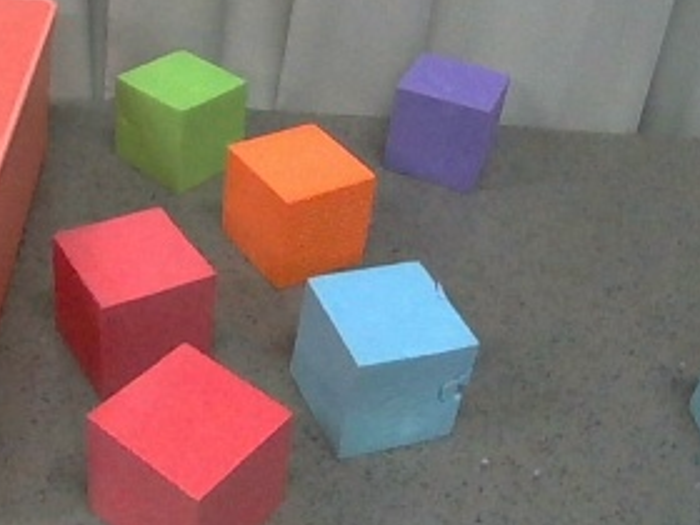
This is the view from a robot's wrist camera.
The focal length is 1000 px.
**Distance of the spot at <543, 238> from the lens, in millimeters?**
643 mm

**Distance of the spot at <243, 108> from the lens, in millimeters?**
638 mm

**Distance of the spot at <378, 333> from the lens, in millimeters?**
448 mm

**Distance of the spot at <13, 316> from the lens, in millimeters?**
510 mm

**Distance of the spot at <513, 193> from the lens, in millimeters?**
684 mm

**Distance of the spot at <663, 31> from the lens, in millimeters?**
721 mm

